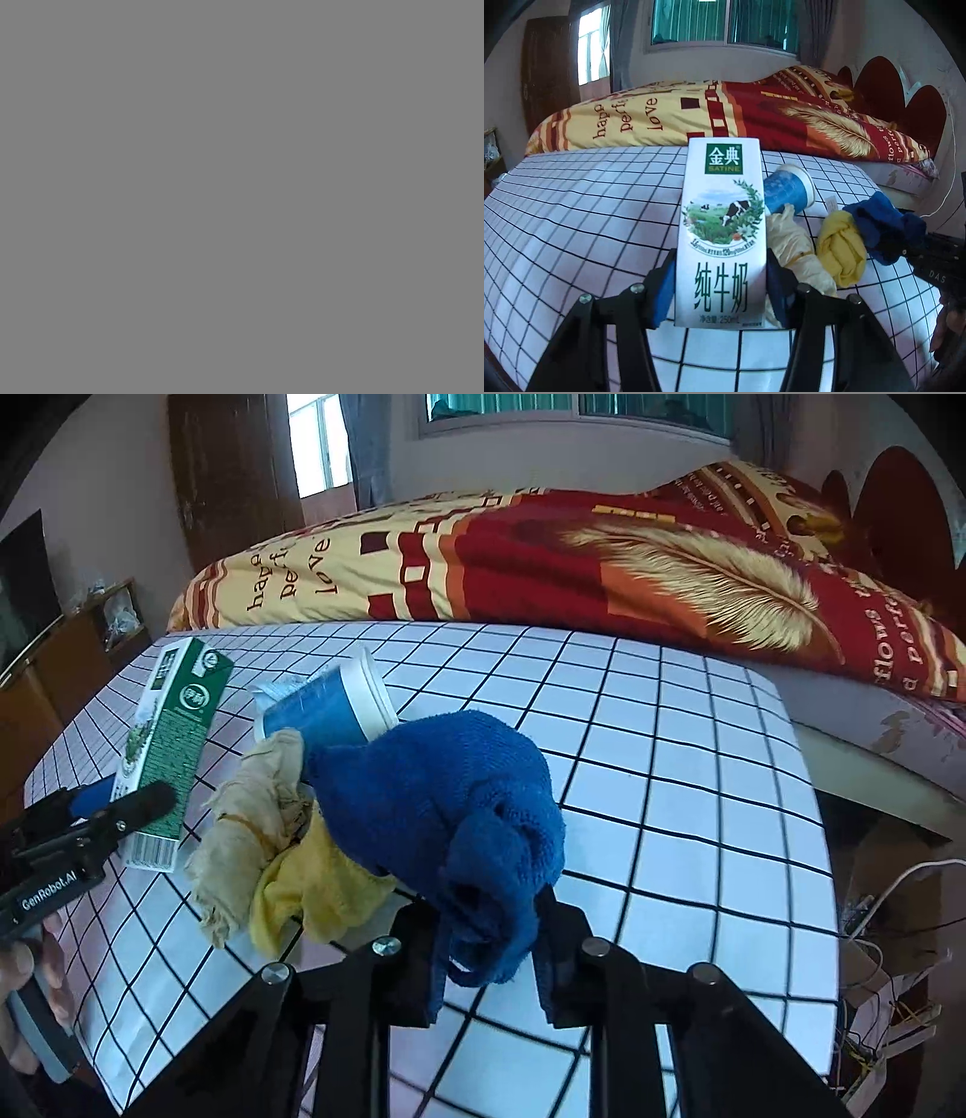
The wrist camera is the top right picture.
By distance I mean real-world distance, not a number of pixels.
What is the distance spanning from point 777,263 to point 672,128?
414 mm

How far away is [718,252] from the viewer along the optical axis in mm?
100

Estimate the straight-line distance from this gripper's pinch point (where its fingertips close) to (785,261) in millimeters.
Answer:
56

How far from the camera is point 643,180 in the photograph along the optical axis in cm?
29.8

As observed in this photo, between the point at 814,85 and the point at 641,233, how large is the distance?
1401 millimetres

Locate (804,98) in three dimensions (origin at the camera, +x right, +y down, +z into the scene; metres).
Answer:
(0.381, -0.483, 0.667)

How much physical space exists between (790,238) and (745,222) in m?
0.065

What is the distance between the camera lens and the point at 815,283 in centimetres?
11.7

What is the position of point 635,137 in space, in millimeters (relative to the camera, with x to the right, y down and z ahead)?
(-216, -175, 416)

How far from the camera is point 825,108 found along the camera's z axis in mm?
576

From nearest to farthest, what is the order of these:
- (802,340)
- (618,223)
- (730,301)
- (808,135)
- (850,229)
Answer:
(802,340) < (730,301) < (850,229) < (618,223) < (808,135)

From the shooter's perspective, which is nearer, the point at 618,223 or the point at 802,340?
the point at 802,340

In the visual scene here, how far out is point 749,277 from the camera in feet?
0.311

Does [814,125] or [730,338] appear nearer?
[730,338]

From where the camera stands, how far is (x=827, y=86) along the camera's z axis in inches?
36.20

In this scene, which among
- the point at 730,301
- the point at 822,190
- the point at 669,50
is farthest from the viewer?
the point at 669,50

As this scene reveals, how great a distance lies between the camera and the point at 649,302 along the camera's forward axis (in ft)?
0.220

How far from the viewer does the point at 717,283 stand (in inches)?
3.70

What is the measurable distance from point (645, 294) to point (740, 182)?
0.084 m

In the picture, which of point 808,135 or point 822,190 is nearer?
point 822,190

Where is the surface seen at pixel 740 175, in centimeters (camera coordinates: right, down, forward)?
(1.4, -1.9, 11.8)

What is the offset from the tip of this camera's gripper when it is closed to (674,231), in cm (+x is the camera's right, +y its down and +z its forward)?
(-5.5, -0.3, 8.7)

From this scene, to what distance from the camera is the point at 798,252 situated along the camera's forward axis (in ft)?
0.461

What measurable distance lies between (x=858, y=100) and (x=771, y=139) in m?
1.167

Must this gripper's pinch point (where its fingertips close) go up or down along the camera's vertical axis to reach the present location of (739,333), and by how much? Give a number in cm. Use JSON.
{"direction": "down", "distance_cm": 7.5}

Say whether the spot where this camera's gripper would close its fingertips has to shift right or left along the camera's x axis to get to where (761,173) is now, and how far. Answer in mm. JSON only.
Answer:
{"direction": "right", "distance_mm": 28}

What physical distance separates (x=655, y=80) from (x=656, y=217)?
1.866 metres
